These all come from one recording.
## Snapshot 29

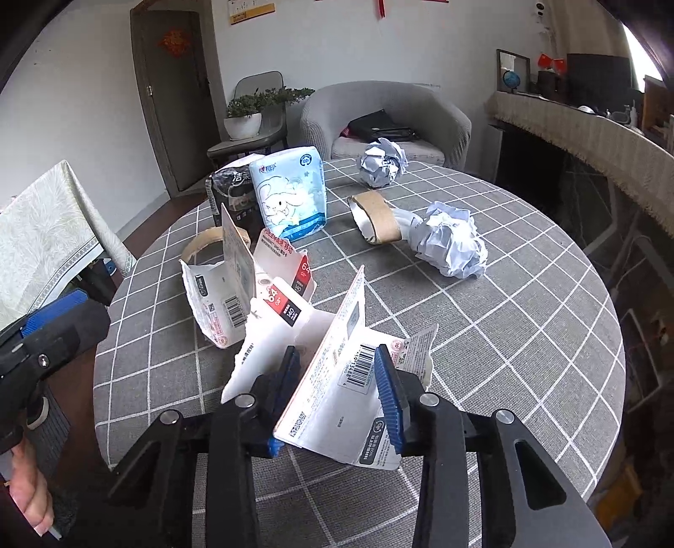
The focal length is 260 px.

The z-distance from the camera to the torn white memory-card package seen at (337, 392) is 4.6 inches.
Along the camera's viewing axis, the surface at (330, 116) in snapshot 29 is 40.5 inches out.
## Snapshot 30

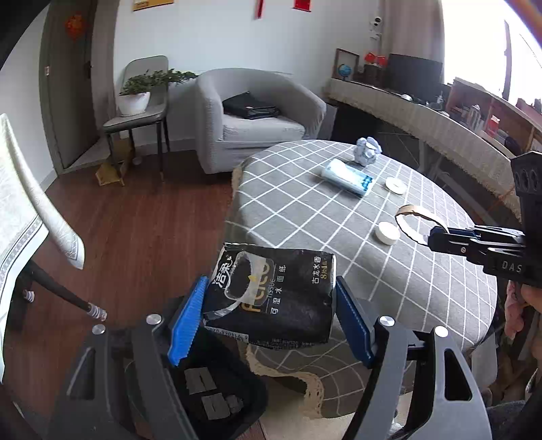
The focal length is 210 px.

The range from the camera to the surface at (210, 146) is 37.7 inches.
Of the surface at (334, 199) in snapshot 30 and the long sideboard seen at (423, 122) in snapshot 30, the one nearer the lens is the surface at (334, 199) in snapshot 30.
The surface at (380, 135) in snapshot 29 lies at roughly 40.2 inches from the camera.
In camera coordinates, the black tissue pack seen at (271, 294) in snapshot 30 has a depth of 4.1 inches.
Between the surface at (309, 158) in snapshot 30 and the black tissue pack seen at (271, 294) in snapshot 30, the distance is 11.9 inches.
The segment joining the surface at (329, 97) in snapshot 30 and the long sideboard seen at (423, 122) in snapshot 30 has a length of 37.1 inches.
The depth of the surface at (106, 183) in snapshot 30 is 43.9 inches.
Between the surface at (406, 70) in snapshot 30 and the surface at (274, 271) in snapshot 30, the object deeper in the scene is the surface at (406, 70) in snapshot 30.
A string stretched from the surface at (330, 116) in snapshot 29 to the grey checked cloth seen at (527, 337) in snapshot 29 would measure 48.2 inches.
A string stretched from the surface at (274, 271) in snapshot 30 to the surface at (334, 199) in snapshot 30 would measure 7.2 inches.
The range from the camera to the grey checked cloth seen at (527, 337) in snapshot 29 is 4.9 inches.
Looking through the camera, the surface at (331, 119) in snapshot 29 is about 41.1 inches away.
